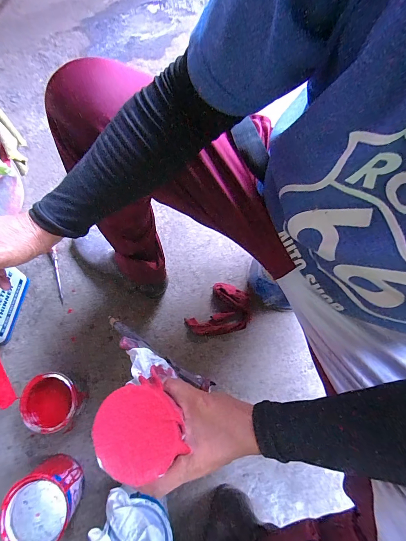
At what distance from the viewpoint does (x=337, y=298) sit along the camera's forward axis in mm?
336

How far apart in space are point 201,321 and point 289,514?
1.306 ft

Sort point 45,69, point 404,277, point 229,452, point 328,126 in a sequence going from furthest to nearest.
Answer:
point 45,69, point 229,452, point 404,277, point 328,126

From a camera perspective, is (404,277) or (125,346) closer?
(404,277)

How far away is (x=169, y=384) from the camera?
0.321 m

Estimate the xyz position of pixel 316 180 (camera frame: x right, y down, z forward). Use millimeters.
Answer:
(80, -69, 243)

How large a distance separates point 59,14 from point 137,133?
114.9 centimetres

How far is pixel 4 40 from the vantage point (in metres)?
0.894

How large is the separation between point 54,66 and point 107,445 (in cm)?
116.0

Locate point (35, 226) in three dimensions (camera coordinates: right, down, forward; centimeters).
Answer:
(-19.1, -4.9, 29.4)

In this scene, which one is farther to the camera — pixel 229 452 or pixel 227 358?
pixel 227 358

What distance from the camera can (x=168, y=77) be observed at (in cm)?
29.0

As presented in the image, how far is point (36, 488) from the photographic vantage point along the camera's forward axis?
41.0cm

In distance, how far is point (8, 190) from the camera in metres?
0.639

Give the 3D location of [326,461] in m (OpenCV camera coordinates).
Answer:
(0.109, 0.181, 0.305)

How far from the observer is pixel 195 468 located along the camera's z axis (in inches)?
11.24

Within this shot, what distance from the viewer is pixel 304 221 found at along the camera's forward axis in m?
0.283

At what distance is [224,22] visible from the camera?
217 millimetres

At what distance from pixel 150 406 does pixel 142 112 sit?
0.291 m

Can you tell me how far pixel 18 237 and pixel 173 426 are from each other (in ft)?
0.811

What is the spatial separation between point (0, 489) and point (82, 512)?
16.9 cm

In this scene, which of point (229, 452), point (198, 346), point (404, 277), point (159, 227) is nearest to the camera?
point (404, 277)

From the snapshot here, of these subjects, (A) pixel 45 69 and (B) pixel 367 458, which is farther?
(A) pixel 45 69
